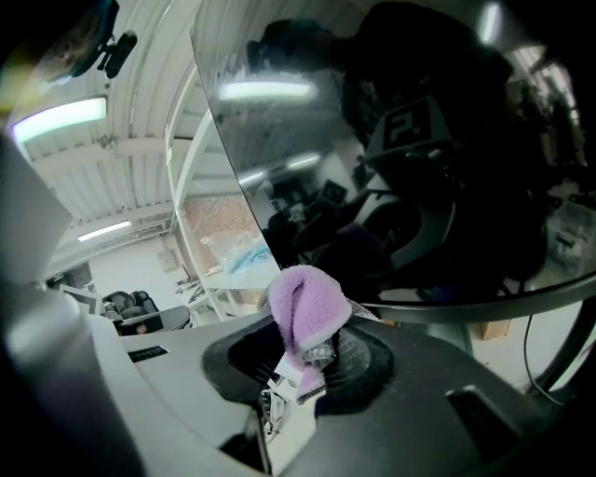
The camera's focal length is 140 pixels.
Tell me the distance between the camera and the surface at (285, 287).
8.5 cm
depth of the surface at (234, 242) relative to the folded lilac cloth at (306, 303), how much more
28.2 cm
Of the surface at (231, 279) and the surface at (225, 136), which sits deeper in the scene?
the surface at (231, 279)
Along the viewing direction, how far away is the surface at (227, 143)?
12.3 cm
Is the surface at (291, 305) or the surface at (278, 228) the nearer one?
the surface at (291, 305)
